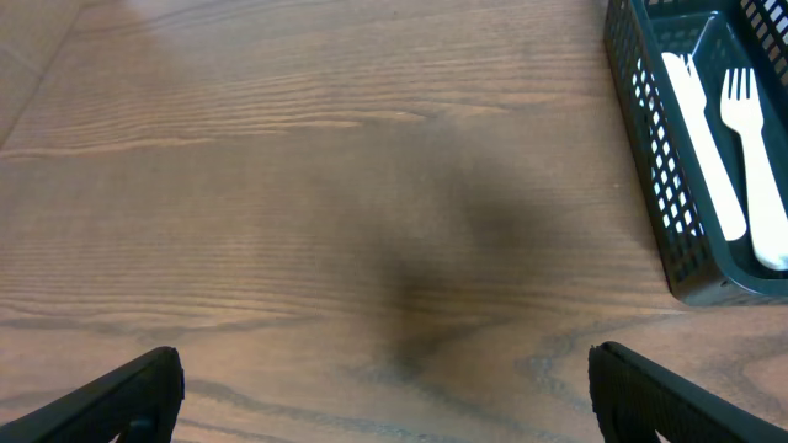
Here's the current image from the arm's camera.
**Along the hand's own axes, what displacement gets it to the black basket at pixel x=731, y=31? I need it in cm.**
Right 28.5 cm, then up 7.0 cm, then forward 30.5 cm

**How far do the fingertips need to slide left or right to match up with the white handle at pixel x=715, y=170? I need it in cm.**
Right 22.9 cm

**The white handle at pixel x=715, y=170 — how far ahead of the fingertips along the approach axis? I need it in cm.**
20.2 cm

